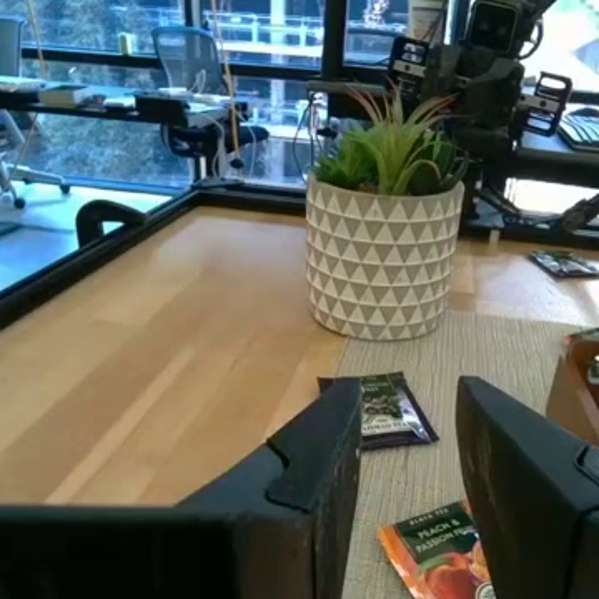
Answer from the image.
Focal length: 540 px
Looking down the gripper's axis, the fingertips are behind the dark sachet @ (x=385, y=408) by 22.4 centimetres.
